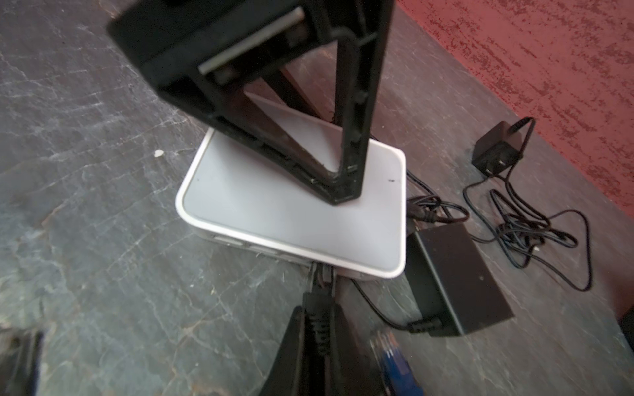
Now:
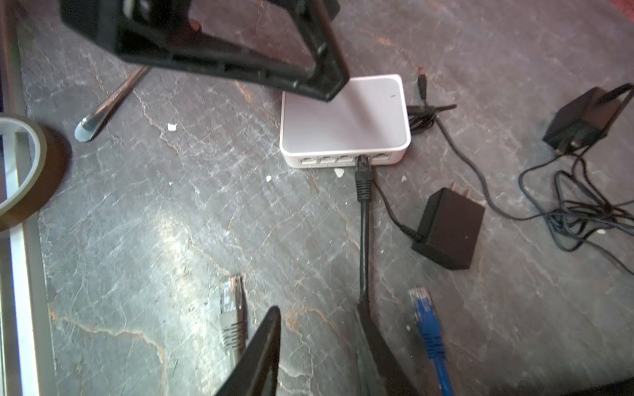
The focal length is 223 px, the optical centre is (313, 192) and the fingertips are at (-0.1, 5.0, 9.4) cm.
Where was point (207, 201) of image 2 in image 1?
[6, 171]
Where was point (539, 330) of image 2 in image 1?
[527, 369]
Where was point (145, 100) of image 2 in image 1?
out of view
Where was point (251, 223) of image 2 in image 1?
[104, 219]
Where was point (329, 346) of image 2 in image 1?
out of view
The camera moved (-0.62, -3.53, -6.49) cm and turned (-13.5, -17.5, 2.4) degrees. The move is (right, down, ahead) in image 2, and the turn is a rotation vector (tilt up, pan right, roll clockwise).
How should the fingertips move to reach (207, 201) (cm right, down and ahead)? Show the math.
Match in image 1: (6, 171)
Lens distortion: small
With the camera's turn undone = (6, 171) rotated by (13.5, 17.5, -2.4) degrees = (140, 138)
Parallax in x = 140 - 207 = -67 px
Pixels from centre = 140 - 313 = -173 px
Depth = (focal length * move right - pixels from centre * move ahead) / parallax = (223 * (-0.62) - (-173) * (-6.49)) / (-67) = (-138.26 - 1122.77) / (-67) = -1261.03 / (-67) = 18.8 cm
Right of the camera = (x - centre x) * depth / focal length = (207 - 313) * 18.8 / 223 = -8.9 cm
Down from the camera = (y - centre y) * depth / focal length = (201 - 192) * 18.8 / 223 = 0.8 cm
From the fingertips = (right, down, depth) - fingertips = (-8.9, 0.8, 18.8) - (-0.1, 5.0, 9.4) = (-8.8, -4.2, 9.4) cm
If I closed now, would that point be between the fingertips? no
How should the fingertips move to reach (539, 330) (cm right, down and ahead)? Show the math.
Match in image 1: (527, 369)
Lens distortion: small
With the camera's turn undone = (527, 369) rotated by (13.5, 17.5, -2.4) degrees = (661, 337)
Parallax in x = 661 - 539 = 122 px
Pixels from centre = 661 - 313 = 348 px
Depth = (focal length * move right - pixels from centre * move ahead) / parallax = (223 * (-0.62) - 348 * (-6.49)) / 122 = (-138.26 - (-2258.52)) / 122 = 2120.26 / 122 = 17.4 cm
Right of the camera ≈ 17.7 cm
Down from the camera ≈ 10.2 cm
From the fingertips = (right, down, depth) - fingertips = (17.7, 10.2, 17.4) - (-0.1, 5.0, 9.4) = (17.8, 5.2, 8.0) cm
If I closed now, would that point be between the fingertips? no
